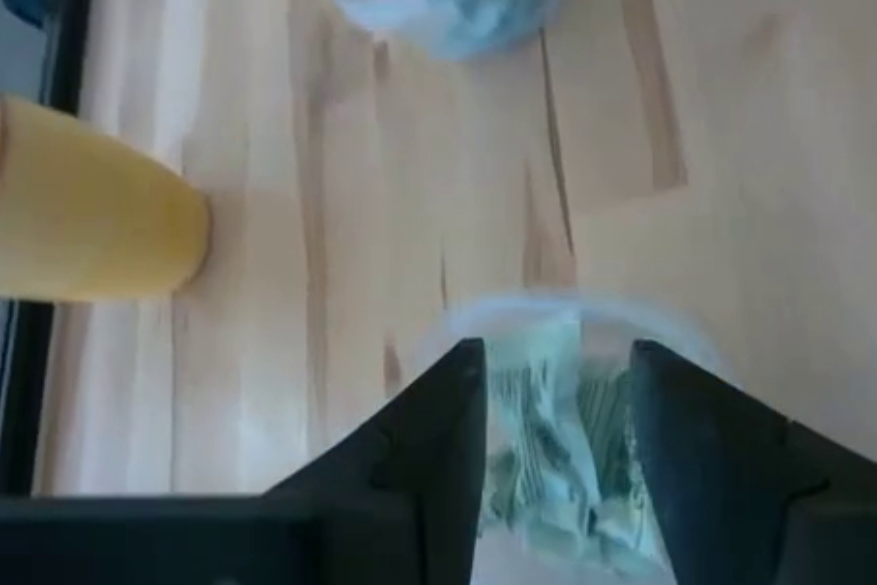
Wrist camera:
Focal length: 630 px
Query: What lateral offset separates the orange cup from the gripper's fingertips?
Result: From here, 19.7 cm left.
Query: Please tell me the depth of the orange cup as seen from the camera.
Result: Estimated at 25.7 cm.
